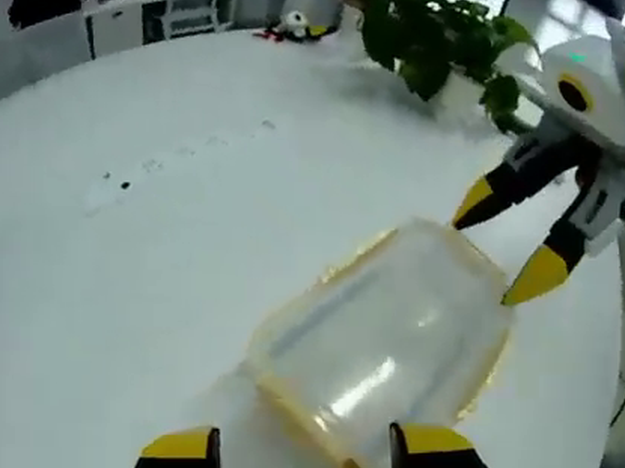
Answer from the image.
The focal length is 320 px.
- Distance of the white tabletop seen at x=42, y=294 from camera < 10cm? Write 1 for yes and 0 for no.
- 0
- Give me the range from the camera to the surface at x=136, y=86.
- ~46.7cm
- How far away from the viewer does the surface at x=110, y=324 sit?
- ~19.4cm
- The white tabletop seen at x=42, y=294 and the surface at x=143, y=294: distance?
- ~9.8cm
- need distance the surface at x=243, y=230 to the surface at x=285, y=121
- ~22.4cm
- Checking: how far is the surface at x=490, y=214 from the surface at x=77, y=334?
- ~33.0cm
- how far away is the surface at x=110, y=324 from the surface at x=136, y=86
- ~46.3cm
